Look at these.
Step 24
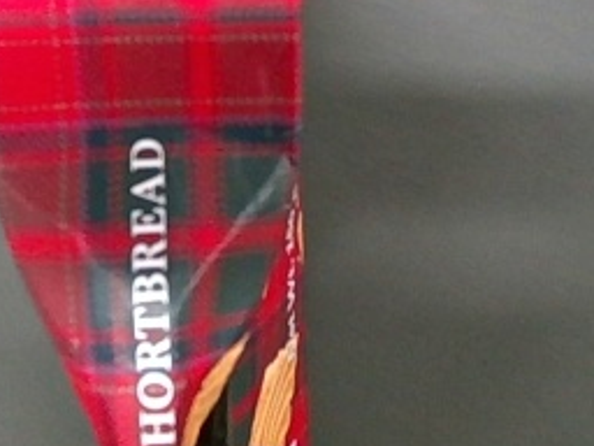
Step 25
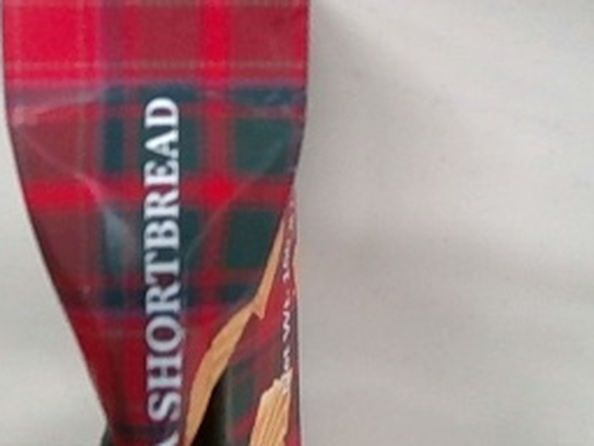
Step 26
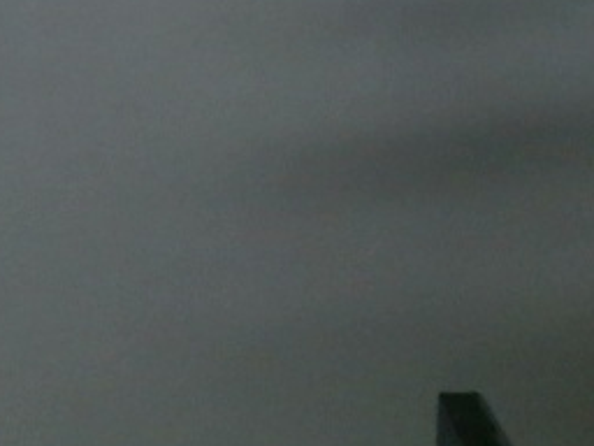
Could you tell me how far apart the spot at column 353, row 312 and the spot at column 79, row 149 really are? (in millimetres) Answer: roughly 200 mm
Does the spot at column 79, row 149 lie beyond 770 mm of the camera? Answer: no
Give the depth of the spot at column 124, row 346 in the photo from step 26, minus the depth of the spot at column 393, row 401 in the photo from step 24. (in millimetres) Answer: 340 mm
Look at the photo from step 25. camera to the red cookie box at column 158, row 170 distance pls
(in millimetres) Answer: roughly 112 mm
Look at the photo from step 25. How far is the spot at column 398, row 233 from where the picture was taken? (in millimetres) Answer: roughly 233 mm
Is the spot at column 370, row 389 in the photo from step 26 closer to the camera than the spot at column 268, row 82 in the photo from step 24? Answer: no
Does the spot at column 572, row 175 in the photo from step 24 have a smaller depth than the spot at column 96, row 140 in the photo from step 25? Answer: no
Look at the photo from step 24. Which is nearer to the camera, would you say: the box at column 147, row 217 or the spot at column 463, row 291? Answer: the box at column 147, row 217
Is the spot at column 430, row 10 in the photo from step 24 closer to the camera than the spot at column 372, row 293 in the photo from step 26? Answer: yes
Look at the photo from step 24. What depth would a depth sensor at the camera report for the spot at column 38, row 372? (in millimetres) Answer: roughly 247 mm
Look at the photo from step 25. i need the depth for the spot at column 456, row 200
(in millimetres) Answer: roughly 234 mm
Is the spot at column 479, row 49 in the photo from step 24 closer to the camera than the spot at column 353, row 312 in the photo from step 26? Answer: yes
